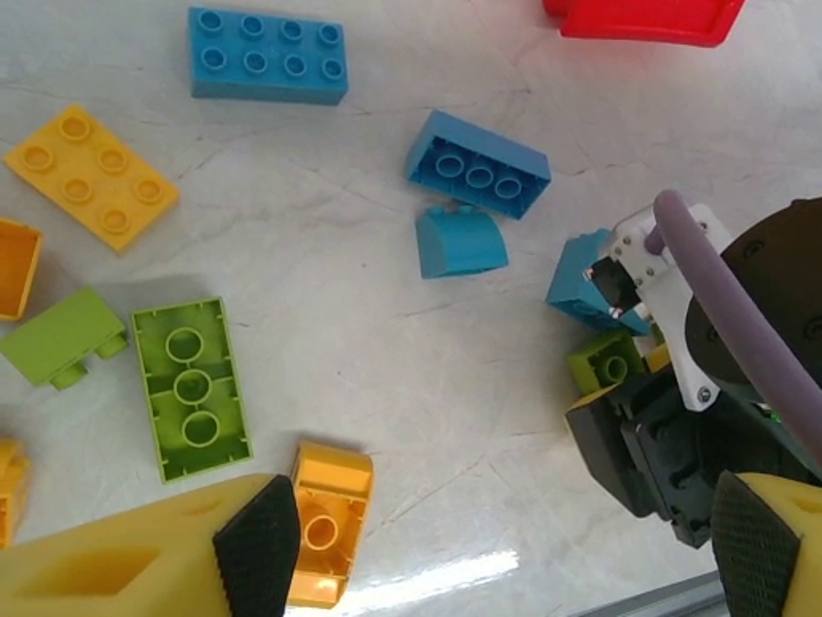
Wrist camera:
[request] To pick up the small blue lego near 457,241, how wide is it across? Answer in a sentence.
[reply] In reality, the small blue lego near 457,241 is 4.0 centimeters wide.
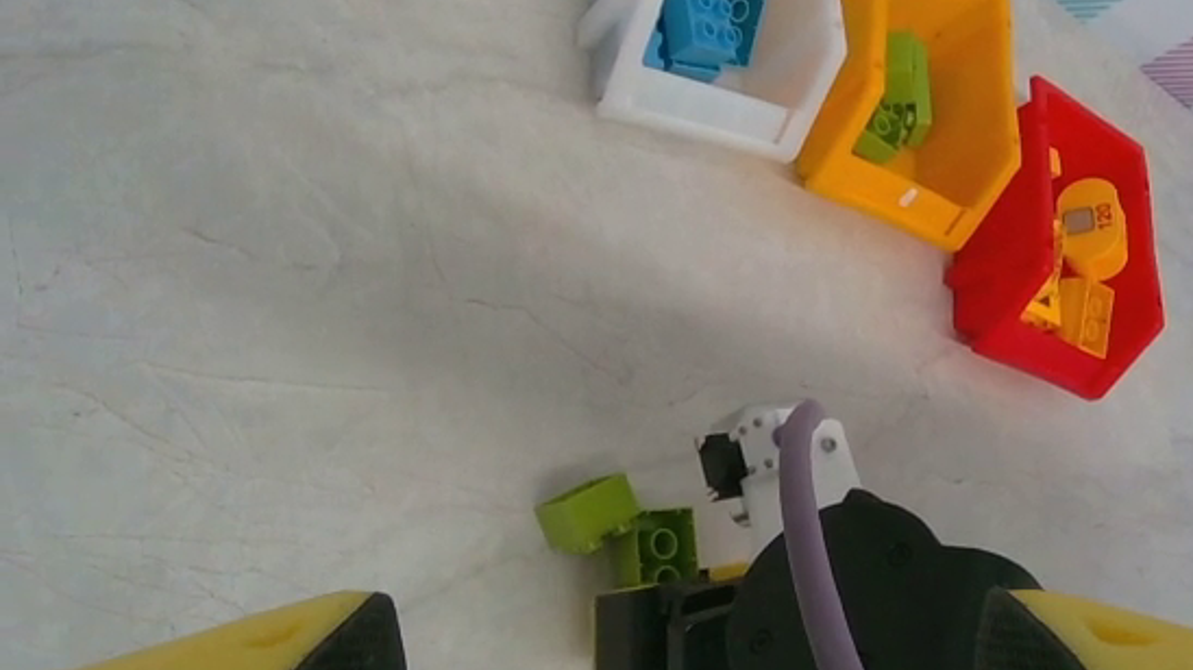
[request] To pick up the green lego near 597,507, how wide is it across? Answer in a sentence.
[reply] In reality, the green lego near 597,507 is 2.5 centimeters wide.
